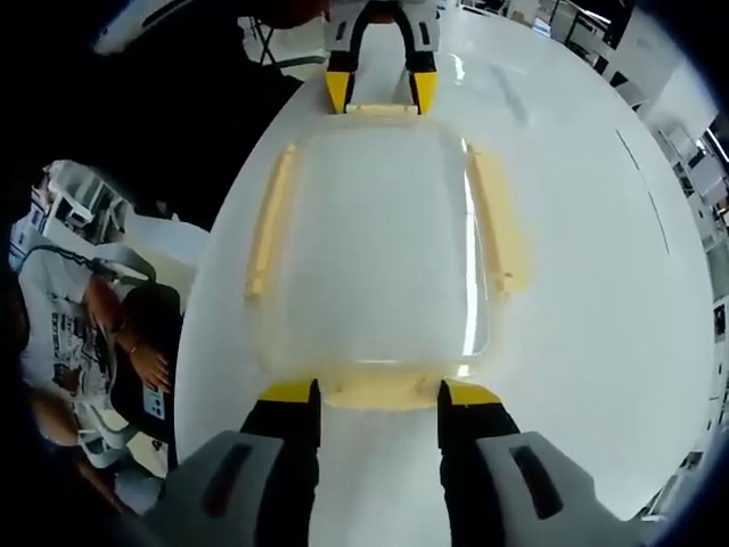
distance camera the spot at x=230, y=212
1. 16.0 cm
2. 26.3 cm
1.
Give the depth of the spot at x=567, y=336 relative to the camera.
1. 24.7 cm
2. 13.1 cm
2.
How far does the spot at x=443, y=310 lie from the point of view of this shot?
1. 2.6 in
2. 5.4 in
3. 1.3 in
2.
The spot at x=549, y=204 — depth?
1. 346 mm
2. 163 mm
2.
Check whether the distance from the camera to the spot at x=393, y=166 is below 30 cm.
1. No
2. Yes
2.
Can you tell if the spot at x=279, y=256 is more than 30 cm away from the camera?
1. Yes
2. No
2.
